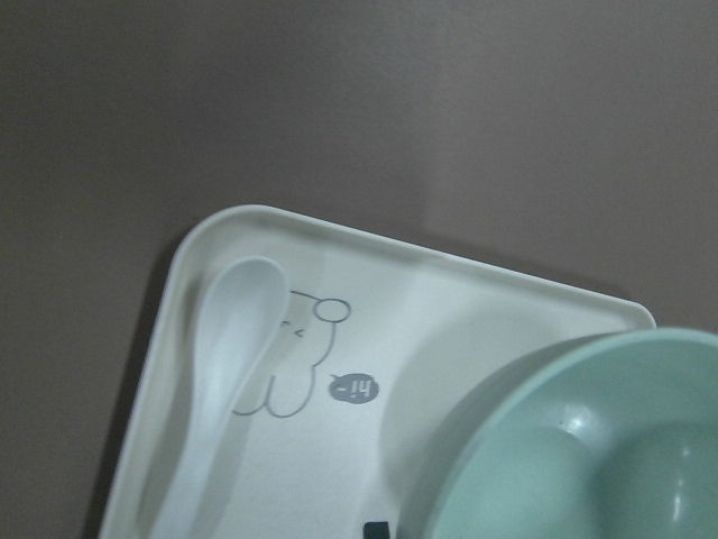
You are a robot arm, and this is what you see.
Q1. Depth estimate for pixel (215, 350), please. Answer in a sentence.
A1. Pixel (215, 350) has a depth from the camera of 22.6 centimetres.

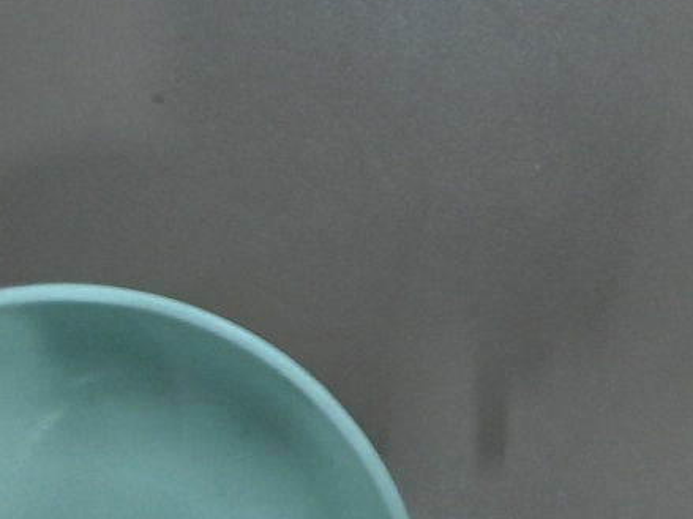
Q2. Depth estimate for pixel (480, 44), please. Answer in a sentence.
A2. Pixel (480, 44) has a depth from the camera of 18.5 centimetres.

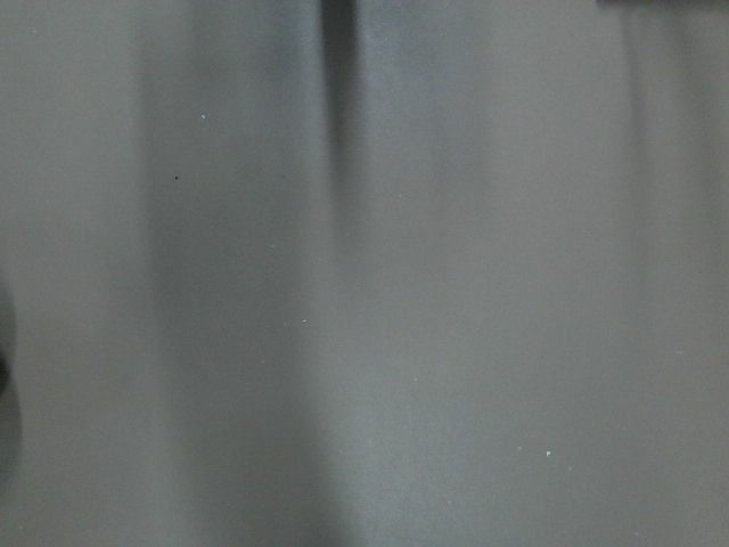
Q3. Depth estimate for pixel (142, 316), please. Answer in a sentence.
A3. Pixel (142, 316) has a depth from the camera of 34.5 centimetres.

